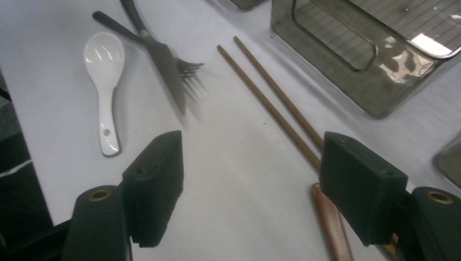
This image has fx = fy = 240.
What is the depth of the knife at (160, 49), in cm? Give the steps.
Physical size ≈ 2.0 cm
Opposite edges: (150, 56), (167, 46)
Apparent size = √((167 - 150)² + (56 - 46)²) = 20 px
Distance = focal length · physical size / apparent size = 240 · 2.0 / 20 = 24.0 cm
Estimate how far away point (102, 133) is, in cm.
20.9
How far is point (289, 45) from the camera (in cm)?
24.3
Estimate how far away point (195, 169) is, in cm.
19.8
